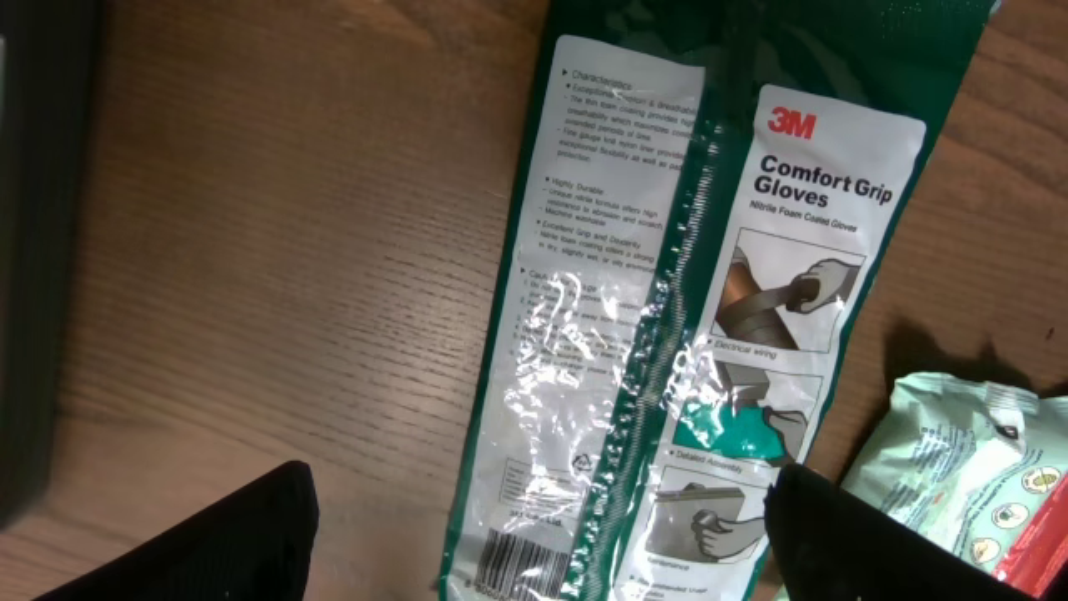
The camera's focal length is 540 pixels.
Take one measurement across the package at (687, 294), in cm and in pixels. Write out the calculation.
Real size ≈ 12.9 cm
Opposite edges: (503, 259), (850, 326)
Size in pixels = √((850 - 503)² + (326 - 259)²) = 353 px
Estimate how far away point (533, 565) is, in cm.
22.7
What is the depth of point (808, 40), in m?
0.175
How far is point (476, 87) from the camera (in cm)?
19.2
